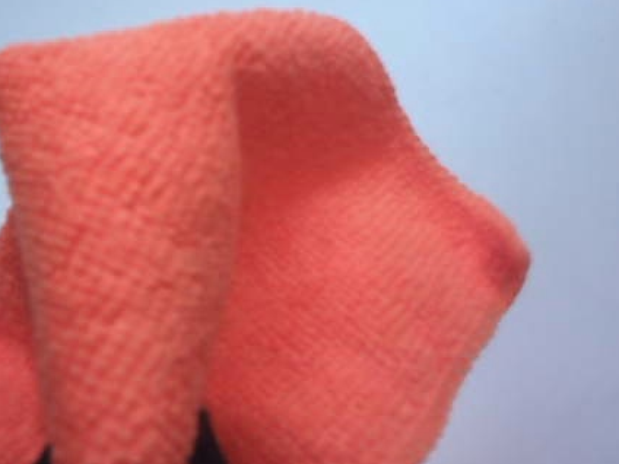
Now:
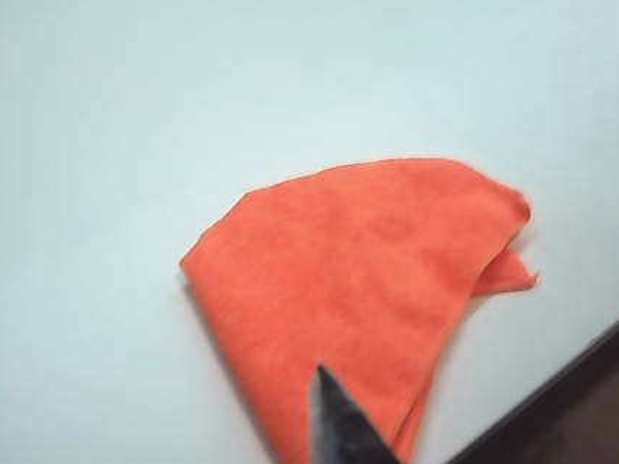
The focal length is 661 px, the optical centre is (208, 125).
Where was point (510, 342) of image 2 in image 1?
out of view
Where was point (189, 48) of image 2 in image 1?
hidden
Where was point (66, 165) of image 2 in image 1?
out of view
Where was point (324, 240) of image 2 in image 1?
out of view
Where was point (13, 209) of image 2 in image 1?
out of view
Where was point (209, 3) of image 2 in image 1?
out of view
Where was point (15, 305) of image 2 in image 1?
out of view
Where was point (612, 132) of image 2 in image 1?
out of view
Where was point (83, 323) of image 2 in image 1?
out of view
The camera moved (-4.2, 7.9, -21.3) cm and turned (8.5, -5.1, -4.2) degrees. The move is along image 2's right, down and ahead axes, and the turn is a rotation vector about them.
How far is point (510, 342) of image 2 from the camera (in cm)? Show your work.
In image 1: out of view, so can't triangulate
Estimated depth ≈ 36.1 cm
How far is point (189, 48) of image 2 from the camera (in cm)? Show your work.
In image 1: hidden, so can't triangulate
Estimated depth ≈ 55.6 cm
